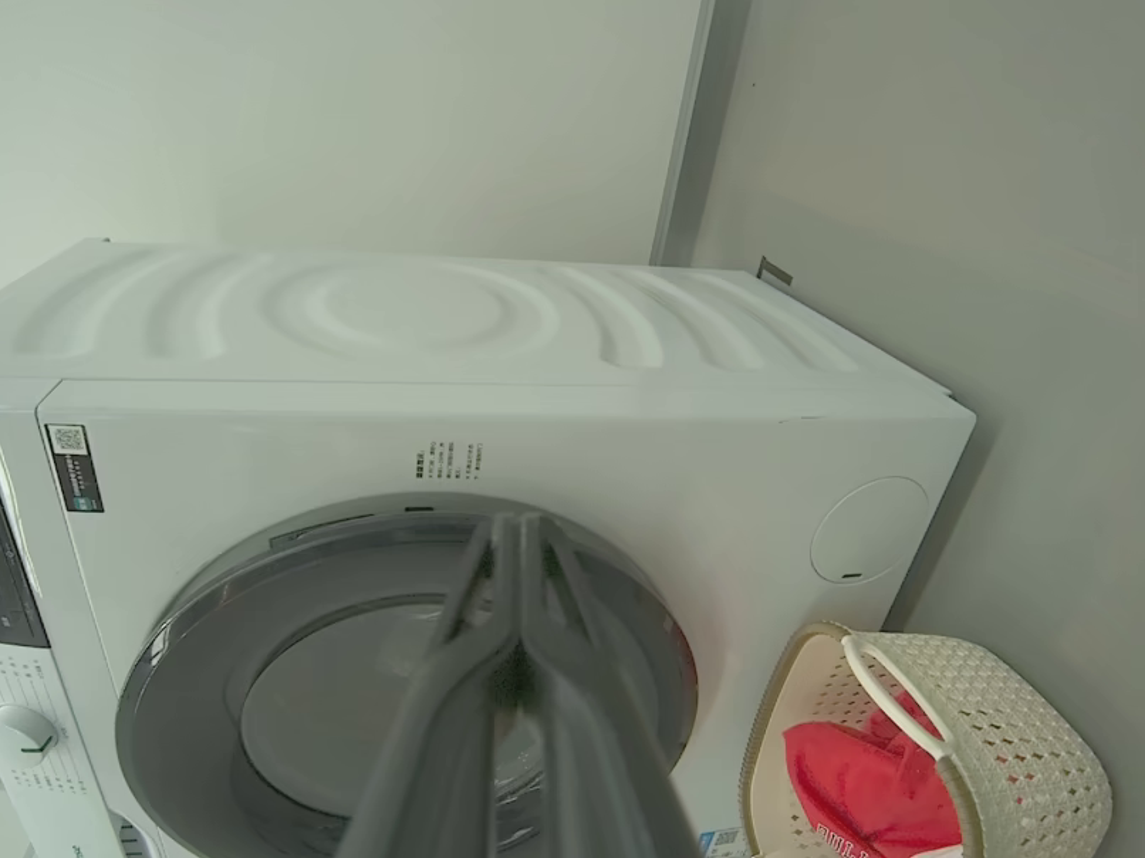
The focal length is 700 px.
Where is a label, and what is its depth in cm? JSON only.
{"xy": [74, 469], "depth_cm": 37.1}
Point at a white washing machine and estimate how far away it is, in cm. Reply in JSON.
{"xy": [201, 443], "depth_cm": 37.3}
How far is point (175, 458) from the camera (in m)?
0.375
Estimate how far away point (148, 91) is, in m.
0.790
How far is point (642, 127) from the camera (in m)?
0.897
